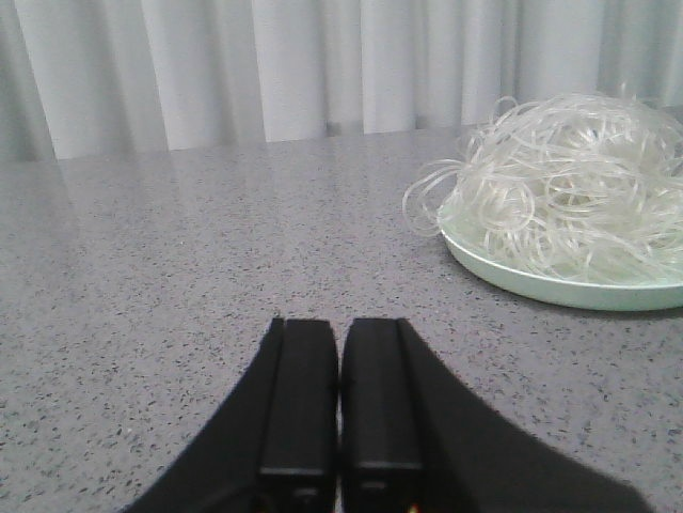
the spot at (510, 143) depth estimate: 323 mm
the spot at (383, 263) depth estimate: 344 mm
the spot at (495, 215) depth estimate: 312 mm
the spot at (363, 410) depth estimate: 85 mm
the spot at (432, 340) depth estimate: 262 mm
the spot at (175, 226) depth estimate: 440 mm
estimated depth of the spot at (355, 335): 108 mm
